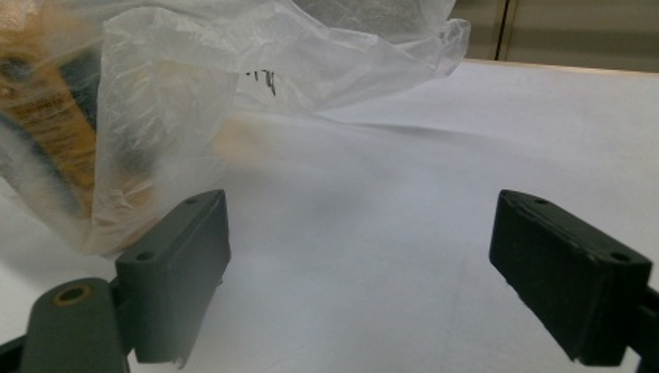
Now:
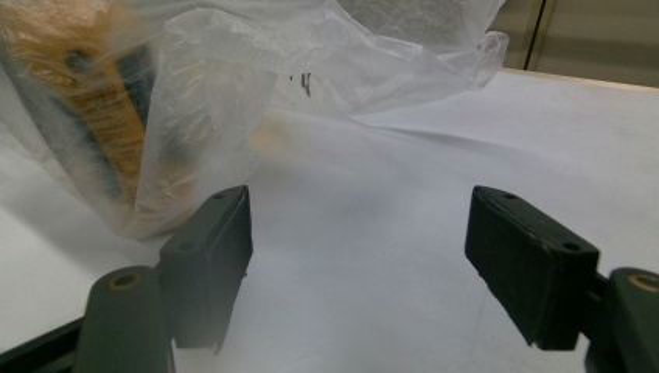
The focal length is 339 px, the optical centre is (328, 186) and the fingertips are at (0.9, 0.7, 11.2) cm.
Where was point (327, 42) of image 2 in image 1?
[278, 37]
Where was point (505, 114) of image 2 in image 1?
[474, 103]
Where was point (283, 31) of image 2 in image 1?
[233, 28]
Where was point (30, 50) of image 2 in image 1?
out of view
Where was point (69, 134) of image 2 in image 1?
[12, 148]
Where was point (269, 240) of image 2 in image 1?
[246, 245]
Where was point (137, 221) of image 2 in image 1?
[96, 235]
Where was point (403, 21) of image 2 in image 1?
[361, 12]
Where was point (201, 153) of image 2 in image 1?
[154, 158]
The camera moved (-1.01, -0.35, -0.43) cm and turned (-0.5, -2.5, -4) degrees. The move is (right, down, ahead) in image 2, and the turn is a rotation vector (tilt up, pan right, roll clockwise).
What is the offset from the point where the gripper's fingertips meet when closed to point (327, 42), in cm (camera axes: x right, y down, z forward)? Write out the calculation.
Same point in image 1: (278, 37)
Lens distortion: small
Corrected for the turn = (278, 37) rotated by (0.5, 2.5, 4) degrees = (303, 32)
Parallax in x = 303 - 327 = -24 px
Pixels from centre = 303 - 328 = -25 px
Depth = (focal length * move right - pixels from centre * move ahead) / parallax = (339 * (-1.01) - (-25) * (-0.43)) / (-24) = (-342.39 - 10.75) / (-24) = -353.14 / (-24) = 14.7 cm
Right of the camera = (x - centre x) * depth / focal length = (327 - 328) * 14.7 / 339 = 0.0 cm
Down from the camera = (y - centre y) * depth / focal length = (42 - 186) * 14.7 / 339 = -6.2 cm
Offset = (right, down, depth) - fingertips = (0.0, -6.2, 14.7) - (0.9, 0.7, 11.2) = (-0.9, -6.9, 3.5) cm
If I closed now, would that point be between the fingertips? no
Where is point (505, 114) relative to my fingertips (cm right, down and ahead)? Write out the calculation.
Same point in image 1: (474, 103)
Lens distortion: small
Corrected for the turn = (474, 103) rotated by (0.5, 2.5, 4) degrees = (498, 109)
Parallax in x = 498 - 505 = -7 px, too small to triangulate
Depth ~ 31.2 cm
Right of the camera = (x - centre x) * depth / focal length = (505 - 328) * 31.2 / 339 = 16.3 cm
Down from the camera = (y - centre y) * depth / focal length = (114 - 186) * 31.2 / 339 = -6.6 cm
Offset = (right, down, depth) - fingertips = (16.3, -6.6, 31.2) - (0.9, 0.7, 11.2) = (15.4, -7.3, 20.0) cm
If I closed now, would that point be between the fingertips? no
